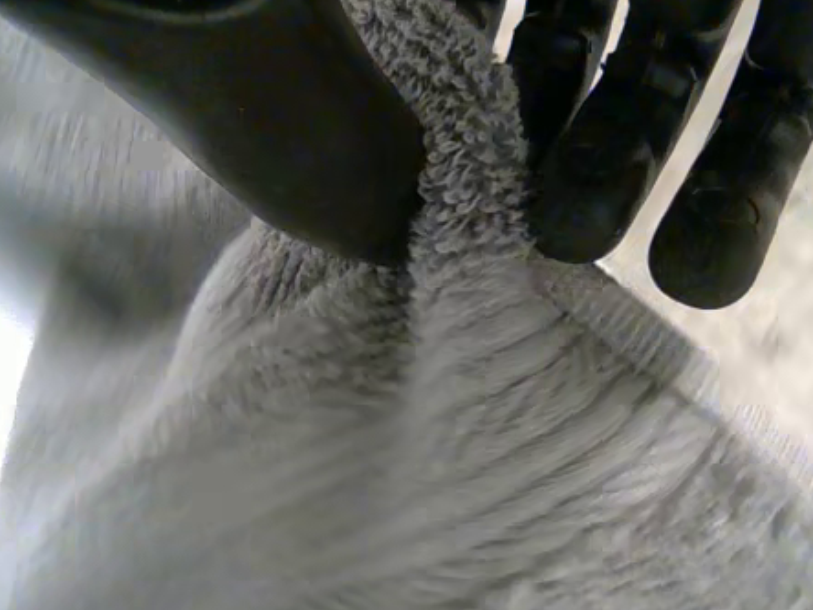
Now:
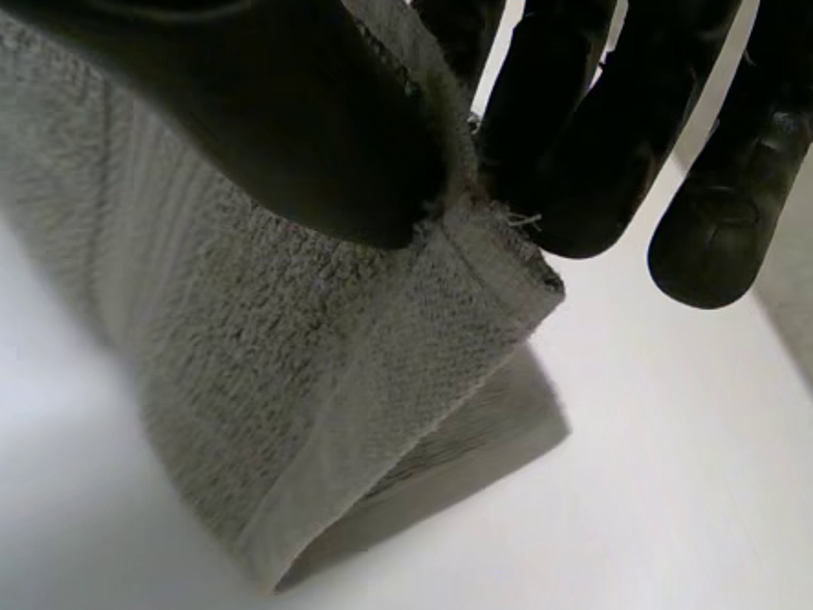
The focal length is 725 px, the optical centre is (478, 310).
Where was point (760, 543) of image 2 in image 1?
out of view
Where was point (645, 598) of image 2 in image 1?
out of view
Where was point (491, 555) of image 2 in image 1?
out of view
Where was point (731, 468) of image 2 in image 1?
out of view
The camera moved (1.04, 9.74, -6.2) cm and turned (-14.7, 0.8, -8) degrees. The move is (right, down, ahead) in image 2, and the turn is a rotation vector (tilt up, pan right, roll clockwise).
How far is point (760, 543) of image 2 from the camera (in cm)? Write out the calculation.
In image 1: out of view, so can't triangulate
Depth ~ 48.8 cm
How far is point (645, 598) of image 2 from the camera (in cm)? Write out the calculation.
In image 1: out of view, so can't triangulate
Depth ~ 38.5 cm
